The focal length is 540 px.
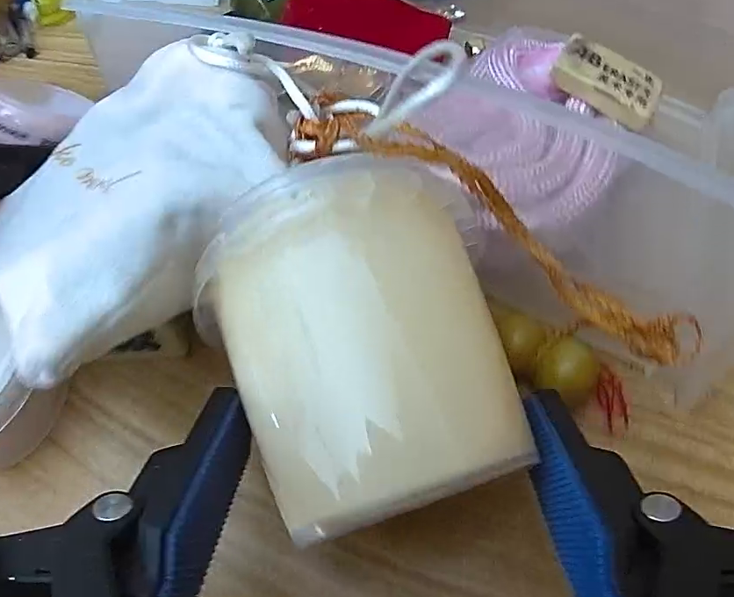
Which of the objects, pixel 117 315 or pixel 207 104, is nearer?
pixel 117 315

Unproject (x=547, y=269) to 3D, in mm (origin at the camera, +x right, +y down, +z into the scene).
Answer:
(43, -7, 123)

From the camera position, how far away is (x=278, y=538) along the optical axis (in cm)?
12.7

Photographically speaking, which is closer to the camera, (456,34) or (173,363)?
(173,363)

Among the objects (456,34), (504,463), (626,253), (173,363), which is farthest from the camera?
(456,34)

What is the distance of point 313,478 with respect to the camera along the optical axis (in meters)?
0.091

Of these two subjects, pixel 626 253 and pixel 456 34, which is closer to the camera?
pixel 626 253

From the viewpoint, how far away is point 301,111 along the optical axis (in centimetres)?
12.1

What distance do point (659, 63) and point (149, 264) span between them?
235 millimetres

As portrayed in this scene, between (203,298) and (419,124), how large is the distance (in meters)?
0.063

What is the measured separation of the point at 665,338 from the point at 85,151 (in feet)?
0.528

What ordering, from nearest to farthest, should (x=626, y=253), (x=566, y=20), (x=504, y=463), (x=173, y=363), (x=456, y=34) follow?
1. (x=504, y=463)
2. (x=626, y=253)
3. (x=173, y=363)
4. (x=566, y=20)
5. (x=456, y=34)

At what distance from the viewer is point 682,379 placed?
13.3 cm

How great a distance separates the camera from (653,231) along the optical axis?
0.340 ft

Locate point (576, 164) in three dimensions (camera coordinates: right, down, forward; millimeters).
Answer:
(43, -27, 103)

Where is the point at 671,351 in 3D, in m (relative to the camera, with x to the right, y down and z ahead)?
(0.077, 0.014, 0.121)

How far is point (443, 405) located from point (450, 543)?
0.178ft

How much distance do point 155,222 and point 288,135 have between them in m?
0.037

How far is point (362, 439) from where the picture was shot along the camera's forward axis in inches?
3.51

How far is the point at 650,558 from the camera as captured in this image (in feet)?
0.220

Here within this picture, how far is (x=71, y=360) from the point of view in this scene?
10.1cm

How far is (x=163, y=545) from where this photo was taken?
2.81 inches
